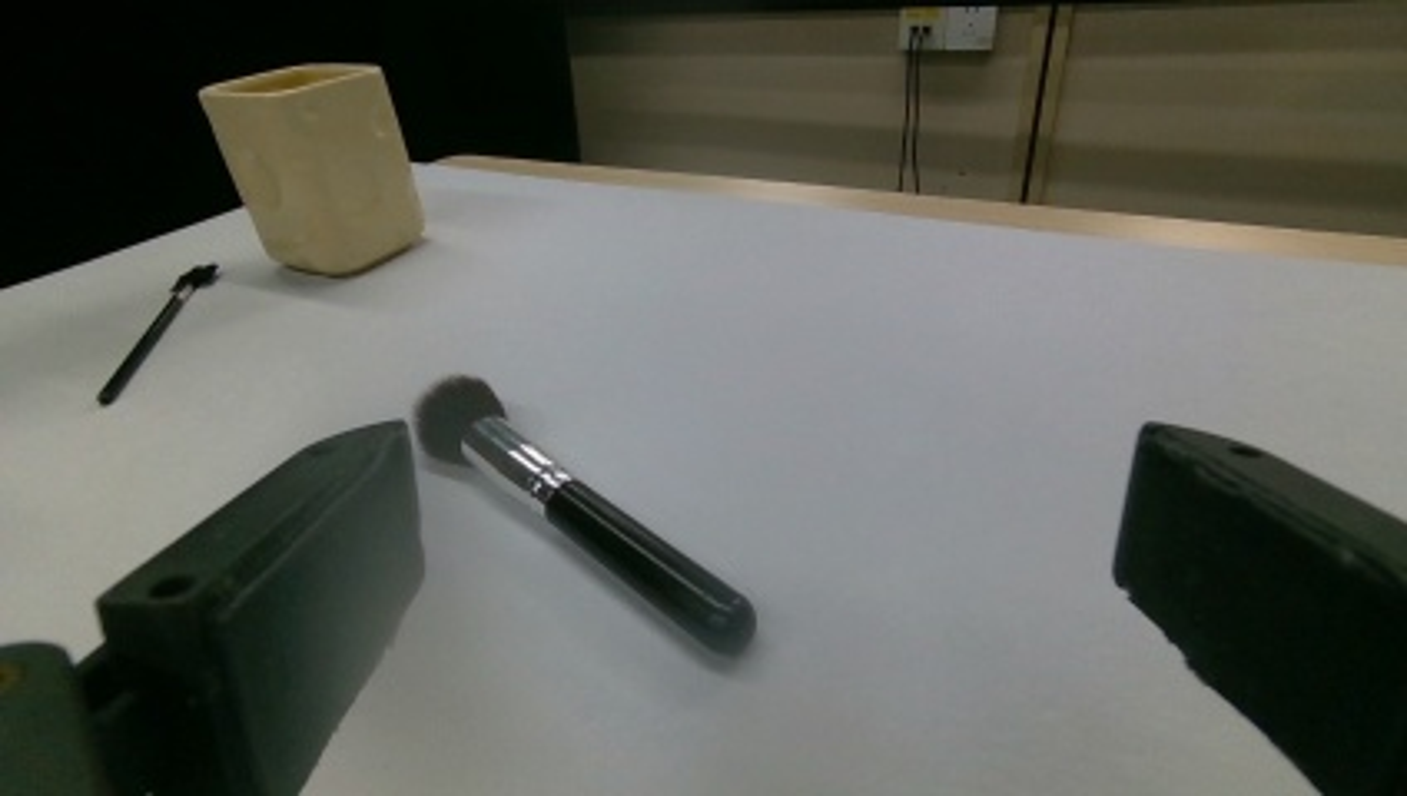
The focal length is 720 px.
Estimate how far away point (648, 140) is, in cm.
175.2
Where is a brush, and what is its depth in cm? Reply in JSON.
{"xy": [466, 436], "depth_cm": 26.2}
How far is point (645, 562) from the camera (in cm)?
20.5
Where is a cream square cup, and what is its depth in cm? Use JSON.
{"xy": [306, 124], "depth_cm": 39.3}
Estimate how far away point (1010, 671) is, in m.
0.182
